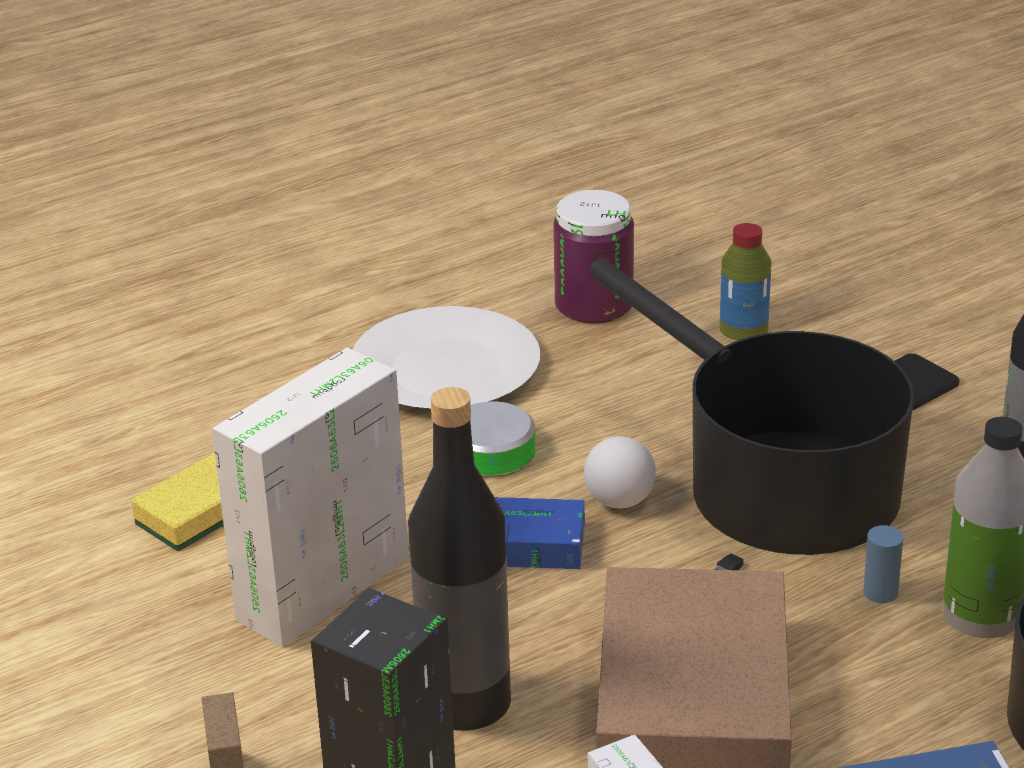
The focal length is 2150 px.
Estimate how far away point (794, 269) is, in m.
2.361
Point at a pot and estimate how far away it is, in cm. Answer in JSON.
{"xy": [789, 412], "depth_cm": 208.2}
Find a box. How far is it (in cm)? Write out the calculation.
Position in the image: (696, 666)
Edges: (601, 666), (787, 671)
Apparent size = √((787 - 601)² + (671 - 666)²) = 186 px
True size ≈ 14.9 cm
Distance from the camera = focal length · true size / apparent size = 2150 · 14.9 / 186 = 172.2 cm
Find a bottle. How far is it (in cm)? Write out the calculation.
Position in the image: (745, 284)
Edges: (721, 280), (770, 282)
Apparent size = √((770 - 721)² + (282 - 280)²) = 49 px
True size ≈ 5.0 cm
Distance from the camera = focal length · true size / apparent size = 2150 · 5.0 / 49 = 219.4 cm
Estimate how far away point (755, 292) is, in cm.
221.0
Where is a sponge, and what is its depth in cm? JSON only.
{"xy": [182, 506], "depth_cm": 197.3}
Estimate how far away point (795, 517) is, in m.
1.914
